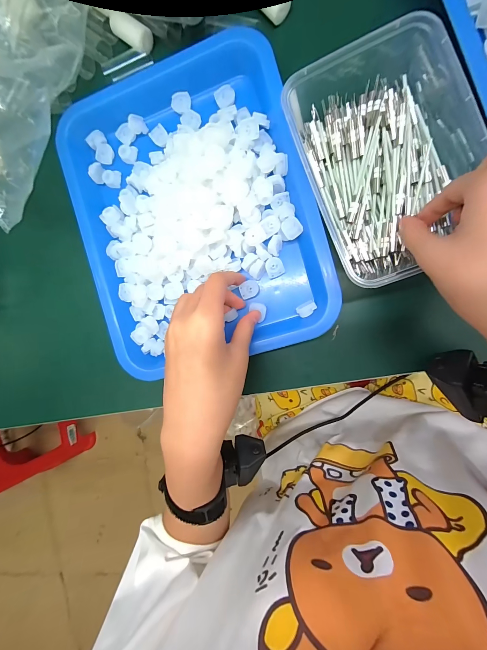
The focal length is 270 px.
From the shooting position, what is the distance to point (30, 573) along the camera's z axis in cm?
128.2

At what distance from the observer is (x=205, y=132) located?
0.230 meters

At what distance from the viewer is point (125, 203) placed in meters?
0.274

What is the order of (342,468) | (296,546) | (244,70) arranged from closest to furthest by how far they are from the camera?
1. (296,546)
2. (244,70)
3. (342,468)

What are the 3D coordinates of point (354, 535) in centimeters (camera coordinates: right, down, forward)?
(9.3, 17.7, 22.8)

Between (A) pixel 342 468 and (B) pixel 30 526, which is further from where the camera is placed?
(B) pixel 30 526

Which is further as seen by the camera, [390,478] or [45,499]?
[45,499]

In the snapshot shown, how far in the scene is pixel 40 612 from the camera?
1297mm

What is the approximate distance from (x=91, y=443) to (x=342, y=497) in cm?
121.3

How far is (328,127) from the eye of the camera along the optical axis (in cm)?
22.1

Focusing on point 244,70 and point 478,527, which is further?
point 244,70

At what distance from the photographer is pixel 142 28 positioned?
0.875 feet

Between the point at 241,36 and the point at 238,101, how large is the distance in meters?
0.045

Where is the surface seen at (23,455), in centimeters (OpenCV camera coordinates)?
(-98.6, 58.6, 121.4)

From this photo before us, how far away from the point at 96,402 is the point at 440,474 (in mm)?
466

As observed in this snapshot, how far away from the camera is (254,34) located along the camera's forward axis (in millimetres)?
236

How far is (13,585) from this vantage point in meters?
1.310

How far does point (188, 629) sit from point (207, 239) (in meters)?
0.308

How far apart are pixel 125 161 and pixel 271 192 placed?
163mm

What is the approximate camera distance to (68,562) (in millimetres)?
1300

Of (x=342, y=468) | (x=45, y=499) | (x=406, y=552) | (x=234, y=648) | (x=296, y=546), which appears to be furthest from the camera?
(x=45, y=499)

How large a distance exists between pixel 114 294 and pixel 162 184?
11.7cm

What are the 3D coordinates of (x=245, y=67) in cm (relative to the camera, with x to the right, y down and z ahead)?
(0.2, -23.9, 25.1)
